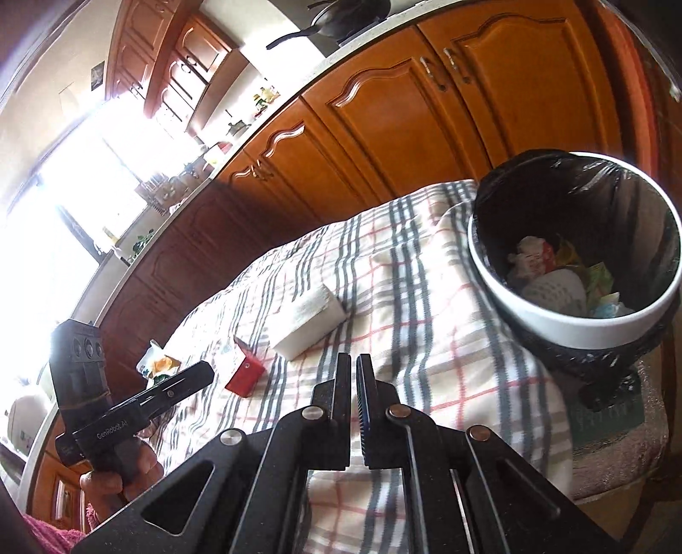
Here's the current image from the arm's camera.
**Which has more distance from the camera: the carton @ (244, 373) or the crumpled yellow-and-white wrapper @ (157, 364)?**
The crumpled yellow-and-white wrapper, I'd say.

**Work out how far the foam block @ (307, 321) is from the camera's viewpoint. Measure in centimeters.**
24.1 centimeters or so.

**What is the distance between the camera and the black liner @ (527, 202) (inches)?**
The camera is 7.9 inches from the black liner @ (527, 202).

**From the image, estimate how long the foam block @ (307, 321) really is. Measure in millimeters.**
around 82 millimeters

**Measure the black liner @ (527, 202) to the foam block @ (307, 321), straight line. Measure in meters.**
About 0.245 meters apart.

